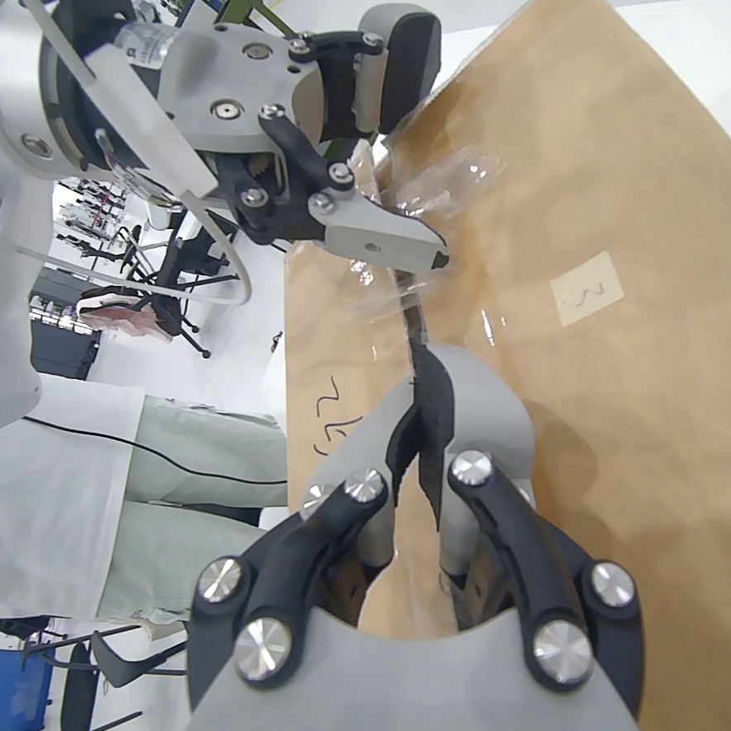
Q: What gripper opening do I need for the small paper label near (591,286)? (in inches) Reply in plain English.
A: roughly 0.8 inches
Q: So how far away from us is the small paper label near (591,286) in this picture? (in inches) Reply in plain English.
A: The depth is 4.8 inches.
